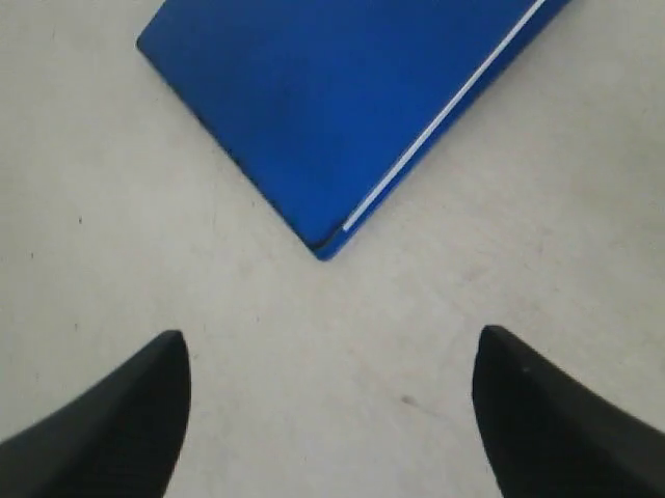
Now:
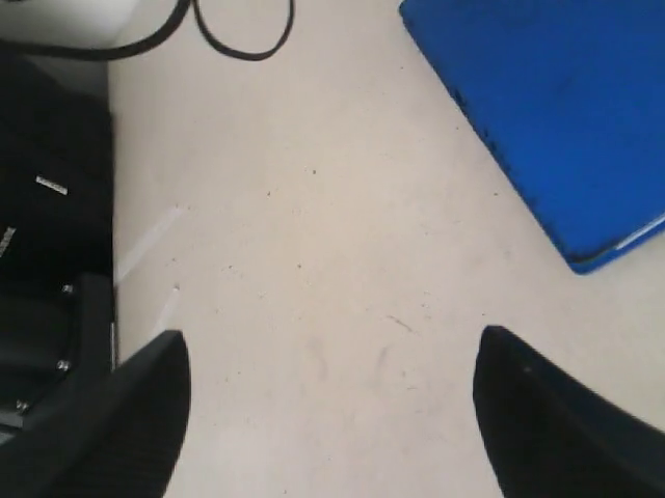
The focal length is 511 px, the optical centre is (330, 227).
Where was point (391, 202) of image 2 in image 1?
[161, 233]
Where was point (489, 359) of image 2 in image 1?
on the gripper
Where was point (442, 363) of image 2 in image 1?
[228, 376]
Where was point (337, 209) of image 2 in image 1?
[109, 252]
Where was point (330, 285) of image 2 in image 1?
[112, 332]
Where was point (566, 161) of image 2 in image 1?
[297, 162]
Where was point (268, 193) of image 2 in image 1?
[33, 253]
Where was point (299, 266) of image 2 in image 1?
[77, 321]
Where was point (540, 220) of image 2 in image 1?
[286, 218]
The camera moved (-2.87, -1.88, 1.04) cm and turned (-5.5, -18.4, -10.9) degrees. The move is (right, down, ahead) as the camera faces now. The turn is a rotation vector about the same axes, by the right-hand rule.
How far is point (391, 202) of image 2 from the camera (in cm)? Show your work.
Match in image 1: (161, 233)
Lens distortion: small
Corrected for the turn = (161, 233) rotated by (5.5, 18.4, 10.9) degrees = (336, 169)
Shift in x = 336 - 391 = -55 px
Pixels from centre = 336 - 330 = 6 px
Depth = (focal length * move right - pixels from centre * move ahead) / shift = (511 * (-2.87) - 6 * 1.04) / (-55) = (-1466.57 - 6.24) / (-55) = -1472.81 / (-55) = 26.8 cm
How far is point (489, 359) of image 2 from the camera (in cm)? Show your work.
Match in image 1: it moves with the camera, so can't triangulate
Estimated depth ~ 10.9 cm
